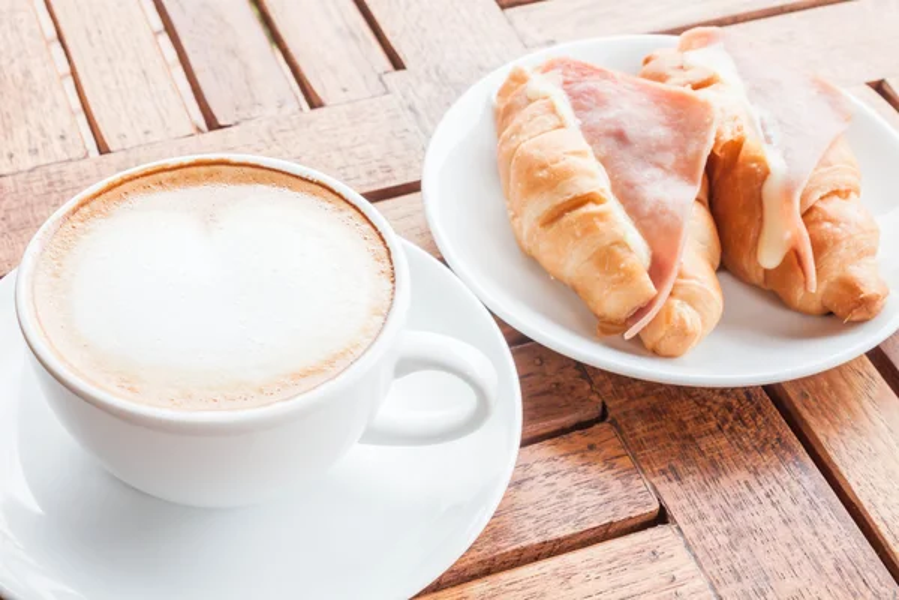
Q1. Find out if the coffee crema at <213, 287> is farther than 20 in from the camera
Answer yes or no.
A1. no

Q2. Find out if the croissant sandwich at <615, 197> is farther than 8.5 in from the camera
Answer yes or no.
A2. yes

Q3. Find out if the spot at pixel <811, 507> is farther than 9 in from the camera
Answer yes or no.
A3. yes

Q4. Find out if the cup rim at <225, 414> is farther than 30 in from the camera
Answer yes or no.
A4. no

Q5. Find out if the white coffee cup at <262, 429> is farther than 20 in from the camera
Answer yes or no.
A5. no

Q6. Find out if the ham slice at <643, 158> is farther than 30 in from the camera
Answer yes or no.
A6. no

